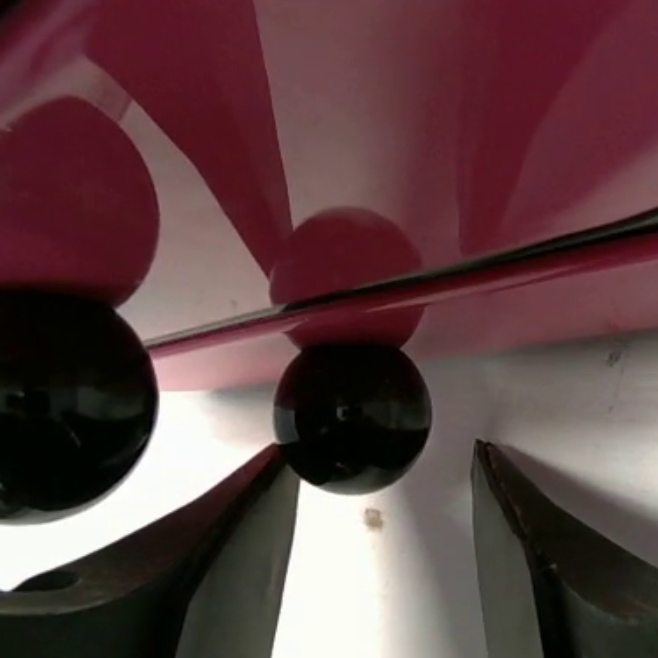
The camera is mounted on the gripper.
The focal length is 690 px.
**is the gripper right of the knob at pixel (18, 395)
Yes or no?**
yes

